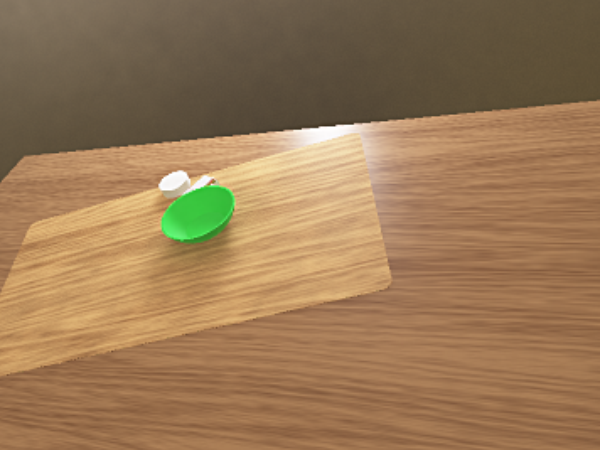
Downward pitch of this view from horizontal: 39 deg
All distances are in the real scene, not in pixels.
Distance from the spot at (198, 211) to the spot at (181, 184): 8.2 centimeters
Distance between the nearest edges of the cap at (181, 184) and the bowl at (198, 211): 6.0 centimeters
